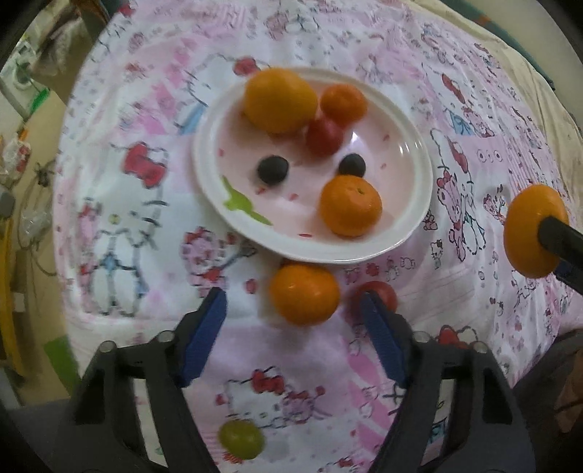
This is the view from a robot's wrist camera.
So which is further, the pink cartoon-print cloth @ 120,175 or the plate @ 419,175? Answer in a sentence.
The plate is the farther one.
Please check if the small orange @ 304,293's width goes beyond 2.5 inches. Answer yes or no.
No.
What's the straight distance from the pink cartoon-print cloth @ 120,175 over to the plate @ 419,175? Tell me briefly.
Approximately 9.6 inches.
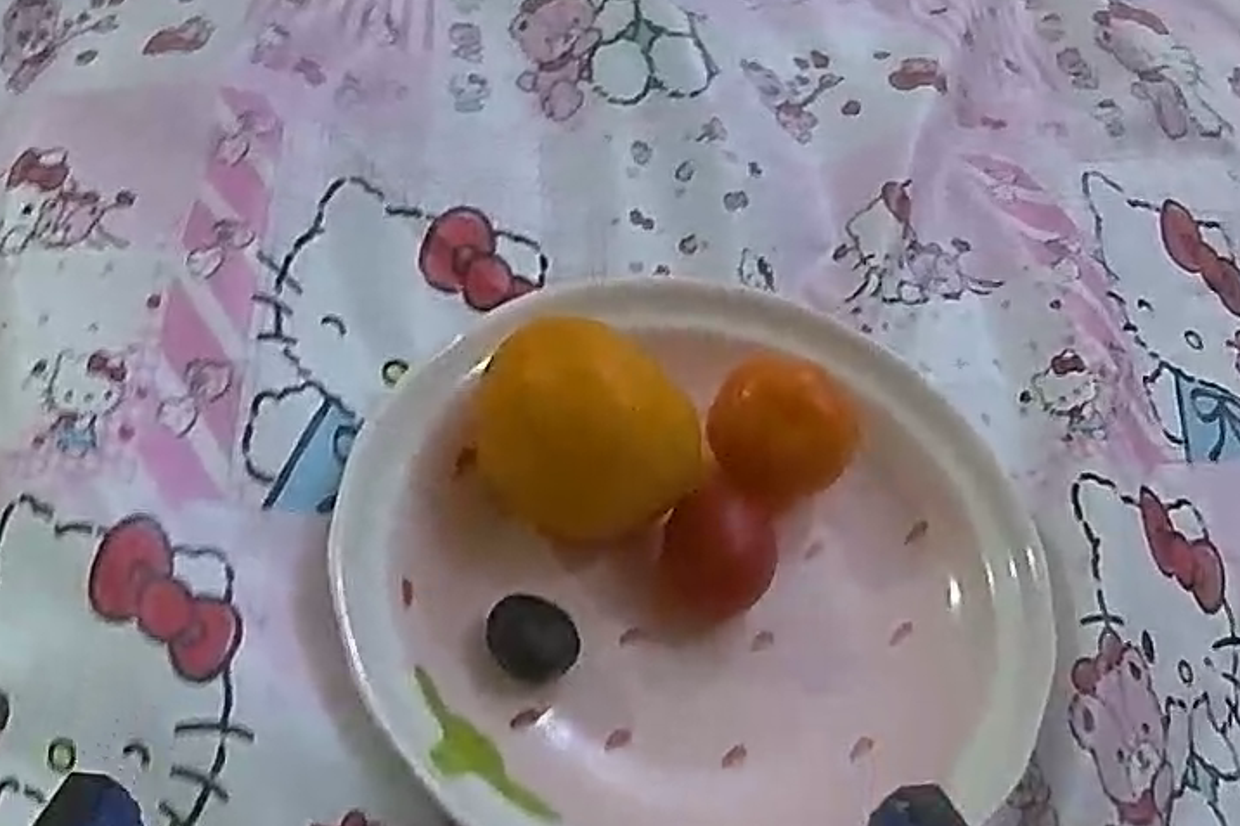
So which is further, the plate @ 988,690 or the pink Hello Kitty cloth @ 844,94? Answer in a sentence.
The pink Hello Kitty cloth is the farther one.
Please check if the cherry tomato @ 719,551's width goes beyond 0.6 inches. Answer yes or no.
Yes.
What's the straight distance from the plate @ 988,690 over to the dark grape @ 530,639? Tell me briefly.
Approximately 5.0 inches.
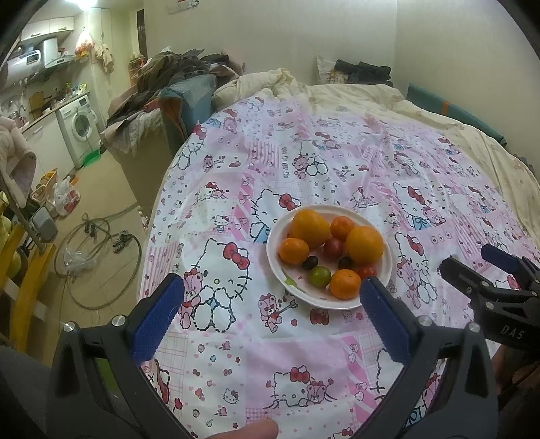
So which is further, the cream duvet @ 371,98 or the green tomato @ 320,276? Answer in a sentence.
The cream duvet is the farther one.
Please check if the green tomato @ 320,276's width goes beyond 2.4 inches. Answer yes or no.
No.
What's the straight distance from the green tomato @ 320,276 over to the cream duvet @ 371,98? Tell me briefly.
Approximately 51.0 inches.
